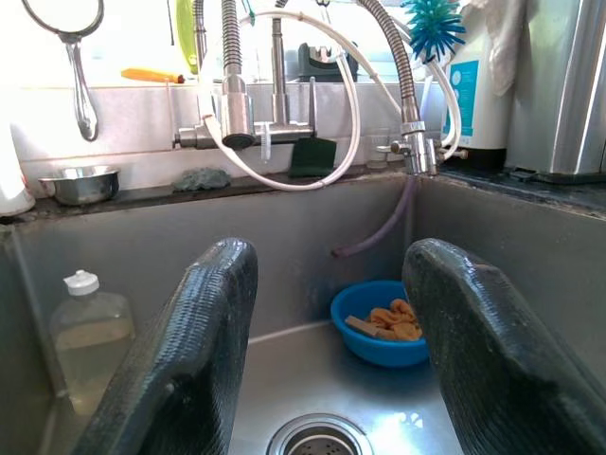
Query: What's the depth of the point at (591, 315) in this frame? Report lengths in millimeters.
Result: around 359 mm
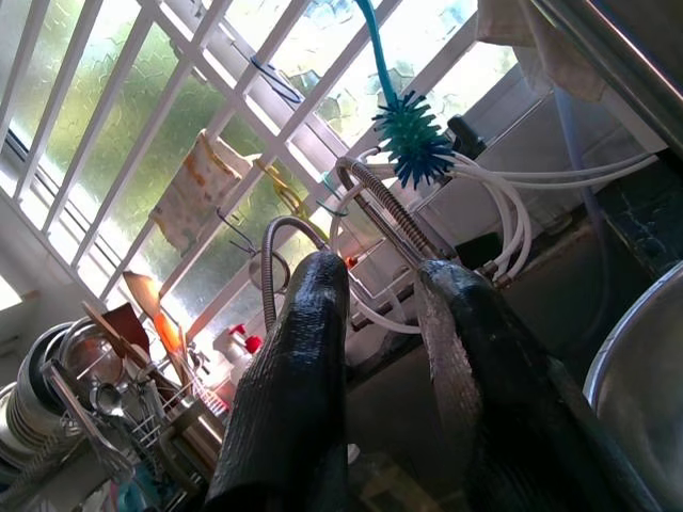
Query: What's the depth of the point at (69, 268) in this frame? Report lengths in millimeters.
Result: around 938 mm
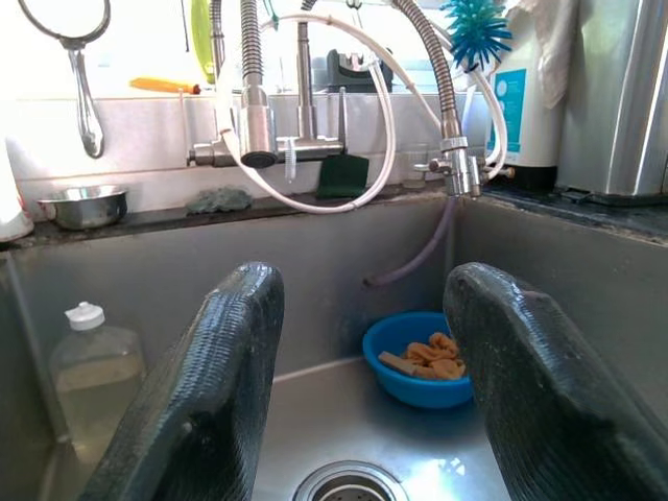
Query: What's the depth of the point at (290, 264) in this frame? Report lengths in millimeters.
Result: around 504 mm
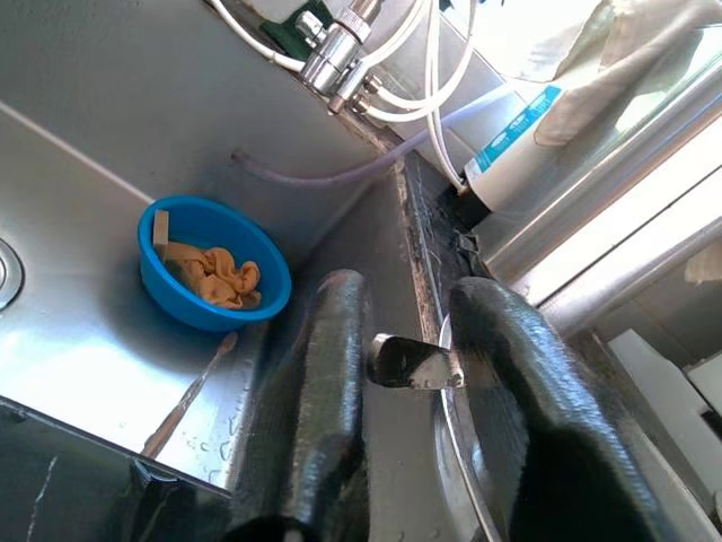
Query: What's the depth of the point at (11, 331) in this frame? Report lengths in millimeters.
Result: around 337 mm
